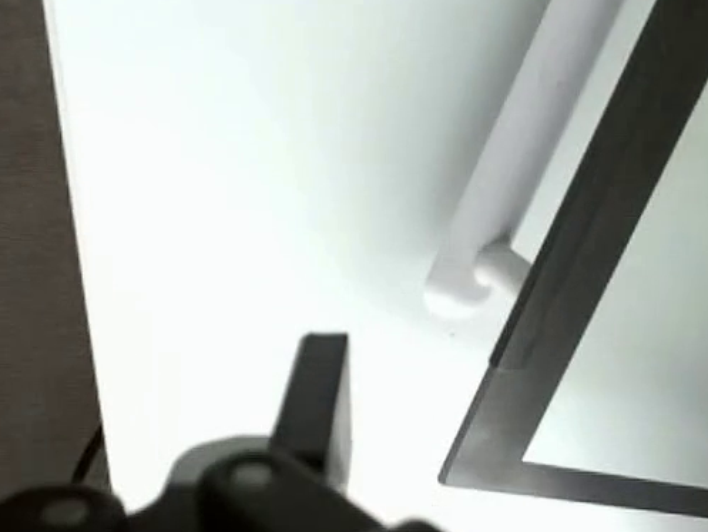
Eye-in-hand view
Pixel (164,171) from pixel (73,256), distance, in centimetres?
89.7cm.
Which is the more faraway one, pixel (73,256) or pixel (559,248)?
Pixel (73,256).
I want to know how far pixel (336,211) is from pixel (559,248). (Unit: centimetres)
8.2cm.
